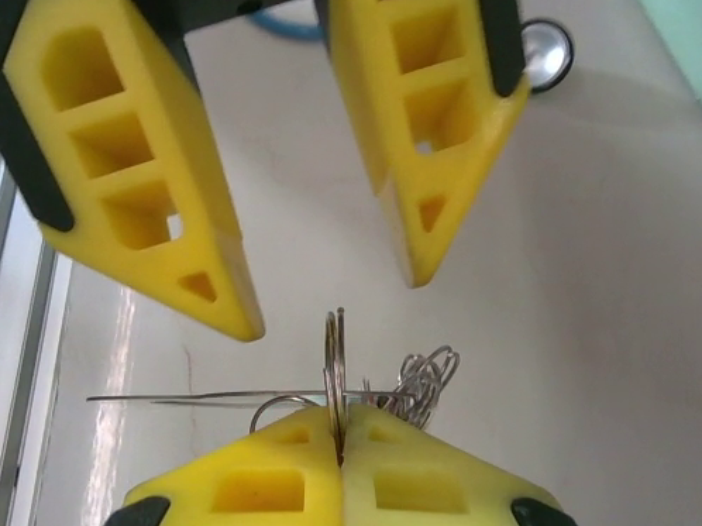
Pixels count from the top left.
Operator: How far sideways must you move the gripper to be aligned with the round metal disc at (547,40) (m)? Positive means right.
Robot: 0.126
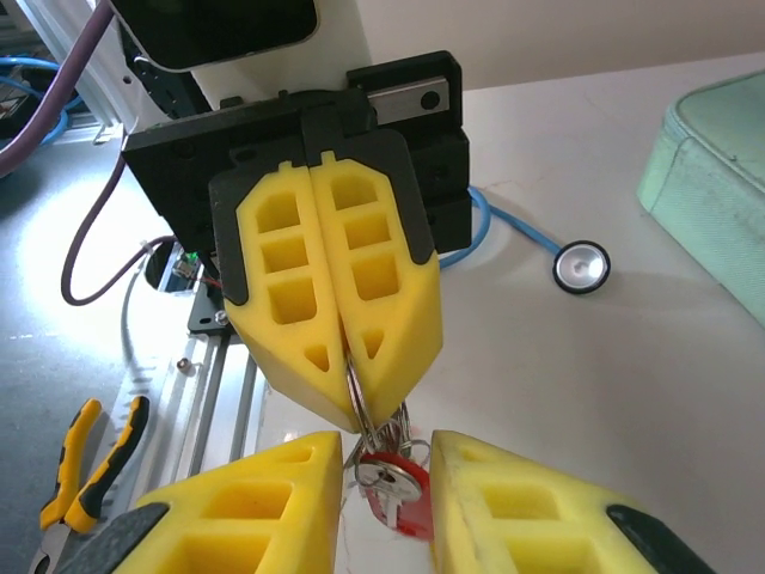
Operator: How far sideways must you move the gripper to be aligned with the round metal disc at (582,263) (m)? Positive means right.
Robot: 0.164
